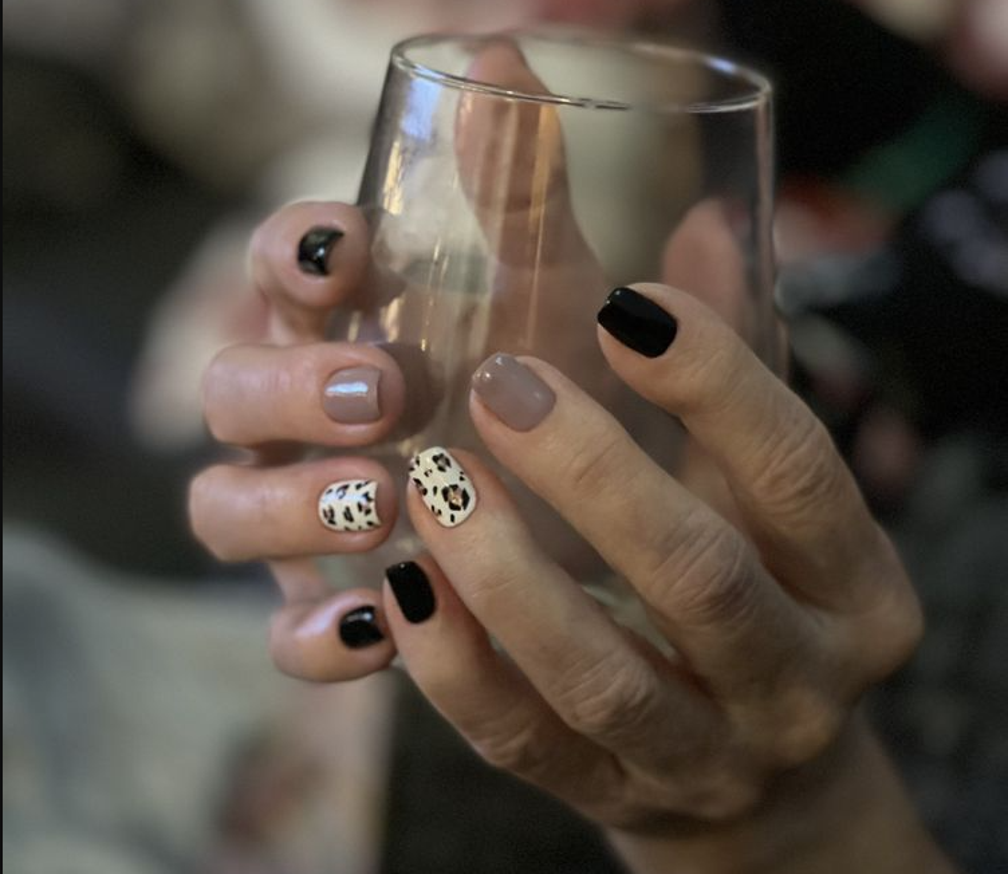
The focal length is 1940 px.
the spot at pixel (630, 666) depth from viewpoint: 0.36m
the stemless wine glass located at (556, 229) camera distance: 0.35m
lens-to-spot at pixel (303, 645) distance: 0.40m
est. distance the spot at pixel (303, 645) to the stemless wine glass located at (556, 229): 0.11m
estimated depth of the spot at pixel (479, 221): 0.35m
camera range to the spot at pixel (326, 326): 0.40m
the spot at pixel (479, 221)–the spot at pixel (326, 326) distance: 0.06m
